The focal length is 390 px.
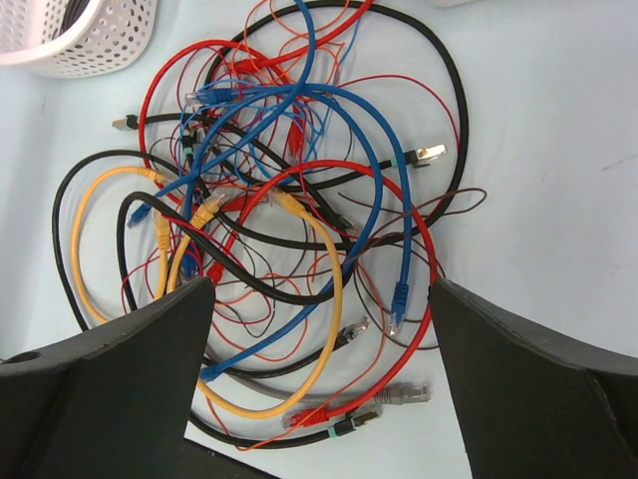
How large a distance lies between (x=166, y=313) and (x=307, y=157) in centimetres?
25.2

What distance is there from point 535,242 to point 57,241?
47.1 cm

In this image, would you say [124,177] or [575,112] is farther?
[124,177]

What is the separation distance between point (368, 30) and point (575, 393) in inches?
13.78

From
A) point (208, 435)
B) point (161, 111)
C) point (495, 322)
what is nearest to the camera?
point (495, 322)

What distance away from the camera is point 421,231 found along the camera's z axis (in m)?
0.291

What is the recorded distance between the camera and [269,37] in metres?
0.375

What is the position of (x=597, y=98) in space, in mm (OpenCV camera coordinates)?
(199, -104, 279)

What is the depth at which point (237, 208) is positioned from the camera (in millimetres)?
353

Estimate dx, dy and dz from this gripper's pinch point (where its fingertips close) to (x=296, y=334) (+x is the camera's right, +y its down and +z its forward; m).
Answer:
(-0.022, 0.064, 0.192)

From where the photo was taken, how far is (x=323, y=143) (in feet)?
1.137

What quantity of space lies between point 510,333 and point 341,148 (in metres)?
0.273

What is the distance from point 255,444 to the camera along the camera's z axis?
32.5 centimetres

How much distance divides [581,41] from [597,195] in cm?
11.6

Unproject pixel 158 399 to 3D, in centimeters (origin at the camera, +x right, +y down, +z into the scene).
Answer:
(-4.3, 4.1, 10.1)

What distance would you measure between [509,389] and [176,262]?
308 millimetres

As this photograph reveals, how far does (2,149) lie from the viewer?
19.41 inches

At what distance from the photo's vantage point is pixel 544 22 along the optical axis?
29.5 centimetres

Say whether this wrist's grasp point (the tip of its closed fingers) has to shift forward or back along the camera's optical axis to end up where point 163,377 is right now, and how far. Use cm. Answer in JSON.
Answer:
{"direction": "back", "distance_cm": 4.5}

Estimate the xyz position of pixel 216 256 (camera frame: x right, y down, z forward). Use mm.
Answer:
(-67, 9, 246)

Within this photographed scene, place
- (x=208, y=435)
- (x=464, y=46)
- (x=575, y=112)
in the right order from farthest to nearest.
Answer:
(x=208, y=435)
(x=464, y=46)
(x=575, y=112)

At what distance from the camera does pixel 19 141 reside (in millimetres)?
483

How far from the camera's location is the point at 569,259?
27.7cm

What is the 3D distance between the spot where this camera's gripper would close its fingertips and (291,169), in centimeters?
18.3

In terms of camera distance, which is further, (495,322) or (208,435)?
(208,435)

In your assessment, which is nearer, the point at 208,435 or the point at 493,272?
the point at 493,272

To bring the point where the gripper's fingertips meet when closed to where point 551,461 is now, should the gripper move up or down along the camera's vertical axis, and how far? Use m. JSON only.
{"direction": "down", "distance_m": 0.025}
